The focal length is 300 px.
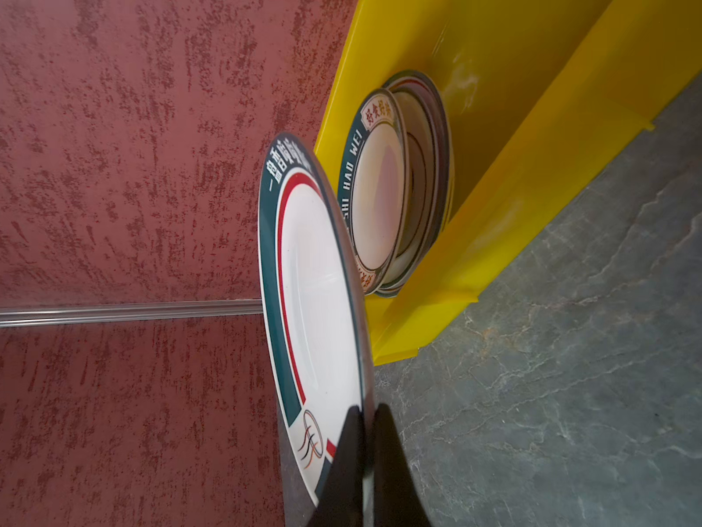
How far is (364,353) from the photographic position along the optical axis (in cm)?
8.6

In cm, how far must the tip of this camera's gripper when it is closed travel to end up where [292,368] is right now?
11.1

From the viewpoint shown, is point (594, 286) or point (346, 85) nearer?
point (594, 286)

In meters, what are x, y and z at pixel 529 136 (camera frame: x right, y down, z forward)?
(0.080, -0.053, 0.128)

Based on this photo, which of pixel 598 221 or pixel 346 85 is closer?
pixel 598 221

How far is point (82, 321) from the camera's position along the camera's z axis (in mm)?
788

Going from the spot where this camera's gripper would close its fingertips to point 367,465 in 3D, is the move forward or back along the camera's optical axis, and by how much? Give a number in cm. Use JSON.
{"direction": "back", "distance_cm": 2.0}

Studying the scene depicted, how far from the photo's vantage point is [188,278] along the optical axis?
764mm

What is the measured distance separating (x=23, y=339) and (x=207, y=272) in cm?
43.8

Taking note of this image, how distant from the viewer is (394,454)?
2.83 inches

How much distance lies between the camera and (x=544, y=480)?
0.210m

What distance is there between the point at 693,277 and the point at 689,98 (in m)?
0.089

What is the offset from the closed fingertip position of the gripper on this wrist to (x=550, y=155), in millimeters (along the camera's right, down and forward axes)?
(98, -99, 48)

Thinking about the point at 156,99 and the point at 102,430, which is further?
the point at 102,430

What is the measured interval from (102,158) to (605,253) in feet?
1.851

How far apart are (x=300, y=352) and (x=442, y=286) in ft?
0.354

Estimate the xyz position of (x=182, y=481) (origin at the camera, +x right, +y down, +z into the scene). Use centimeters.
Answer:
(-40.7, 49.4, 74.5)

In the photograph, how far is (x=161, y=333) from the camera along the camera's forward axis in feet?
2.802

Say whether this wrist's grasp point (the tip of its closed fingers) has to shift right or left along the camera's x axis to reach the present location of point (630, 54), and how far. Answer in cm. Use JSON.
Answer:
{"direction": "right", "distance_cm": 10.9}

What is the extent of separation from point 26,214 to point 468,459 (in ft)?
2.240

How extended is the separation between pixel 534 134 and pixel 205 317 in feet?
3.197

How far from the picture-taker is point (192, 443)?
782mm

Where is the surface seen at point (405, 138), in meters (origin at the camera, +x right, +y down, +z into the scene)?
(0.040, -0.087, 0.215)

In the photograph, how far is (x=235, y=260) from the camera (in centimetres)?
73.5

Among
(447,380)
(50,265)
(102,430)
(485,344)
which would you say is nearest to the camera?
(485,344)

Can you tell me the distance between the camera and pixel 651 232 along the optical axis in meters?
0.162

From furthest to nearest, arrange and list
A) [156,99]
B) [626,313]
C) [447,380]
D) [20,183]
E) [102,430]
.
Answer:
1. [102,430]
2. [20,183]
3. [156,99]
4. [447,380]
5. [626,313]
